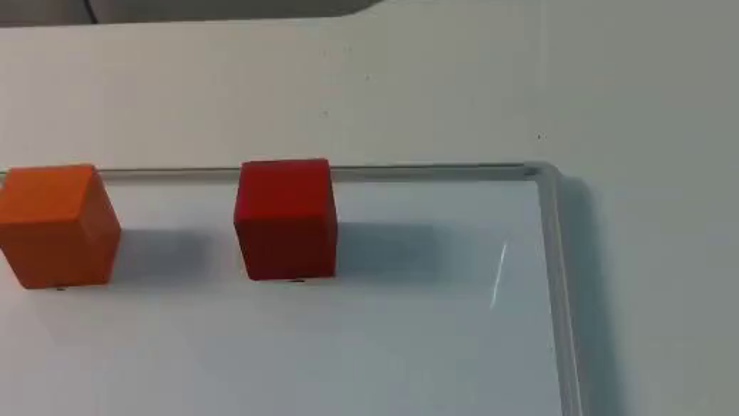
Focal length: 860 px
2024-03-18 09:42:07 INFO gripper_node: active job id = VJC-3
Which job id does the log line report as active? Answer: The active job id is VJC-3.
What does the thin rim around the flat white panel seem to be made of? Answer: The rim seems to be made of grey metal or plastic.
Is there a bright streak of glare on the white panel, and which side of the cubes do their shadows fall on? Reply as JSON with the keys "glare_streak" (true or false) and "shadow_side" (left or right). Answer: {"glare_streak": true, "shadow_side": "right"}
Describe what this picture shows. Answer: An orange cube and a red cube sit on a white panel with a grey rim, which lies on a pale surface.
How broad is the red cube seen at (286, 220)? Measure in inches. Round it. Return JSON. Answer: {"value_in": 2}
